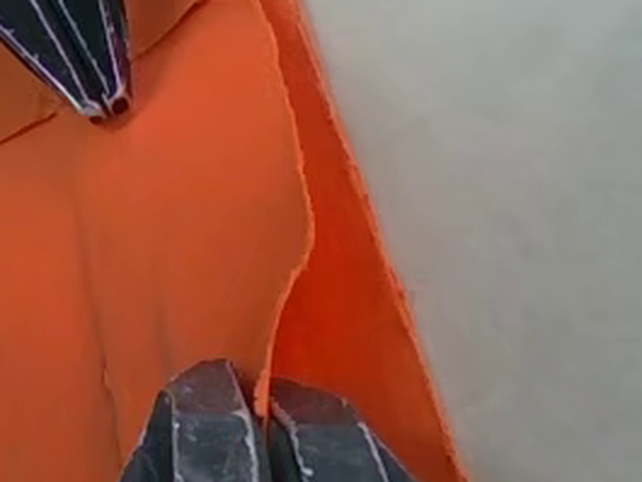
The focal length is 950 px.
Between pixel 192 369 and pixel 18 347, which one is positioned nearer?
pixel 192 369

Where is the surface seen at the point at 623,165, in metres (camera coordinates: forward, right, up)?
(0.112, 0.033, 0.008)

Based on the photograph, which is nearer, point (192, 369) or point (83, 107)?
point (192, 369)

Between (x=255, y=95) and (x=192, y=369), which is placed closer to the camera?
(x=192, y=369)

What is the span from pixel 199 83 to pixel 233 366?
0.172 ft

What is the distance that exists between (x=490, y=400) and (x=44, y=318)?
6.0 centimetres

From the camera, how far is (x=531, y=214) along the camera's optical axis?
11.3 cm

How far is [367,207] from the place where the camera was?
119 millimetres

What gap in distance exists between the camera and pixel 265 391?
91 mm

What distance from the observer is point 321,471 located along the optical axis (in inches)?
2.88

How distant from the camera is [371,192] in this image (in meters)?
0.120

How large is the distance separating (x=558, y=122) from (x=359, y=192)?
2.4cm

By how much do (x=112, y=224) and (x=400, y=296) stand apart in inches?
1.63

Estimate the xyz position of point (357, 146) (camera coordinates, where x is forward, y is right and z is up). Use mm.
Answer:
(123, 4, 12)

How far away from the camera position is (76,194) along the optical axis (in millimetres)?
135

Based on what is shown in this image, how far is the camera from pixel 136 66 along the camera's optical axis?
14.2cm

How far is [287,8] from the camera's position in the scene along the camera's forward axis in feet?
0.453

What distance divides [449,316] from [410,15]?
0.142 feet

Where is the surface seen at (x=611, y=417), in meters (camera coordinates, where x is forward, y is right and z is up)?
(0.101, 0.029, -0.018)

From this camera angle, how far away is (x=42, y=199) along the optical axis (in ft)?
0.455
